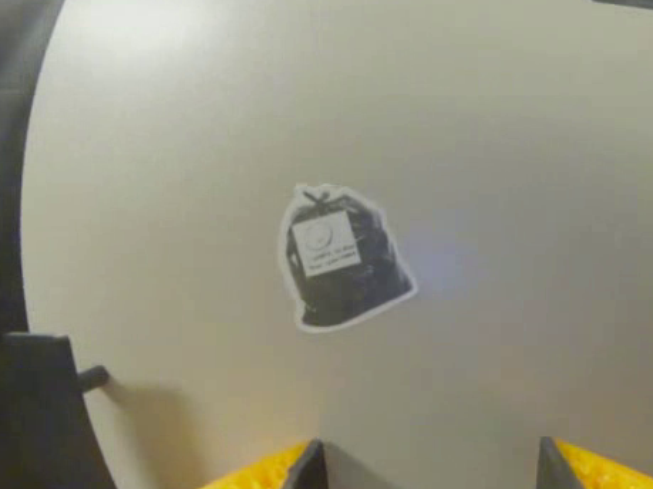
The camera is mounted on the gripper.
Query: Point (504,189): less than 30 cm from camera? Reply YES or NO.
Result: YES
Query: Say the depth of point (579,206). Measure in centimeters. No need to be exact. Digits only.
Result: 13
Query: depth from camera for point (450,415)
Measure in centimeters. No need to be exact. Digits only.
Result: 14
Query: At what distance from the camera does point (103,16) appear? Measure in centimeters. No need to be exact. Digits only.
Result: 20
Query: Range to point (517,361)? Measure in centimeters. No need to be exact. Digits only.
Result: 13
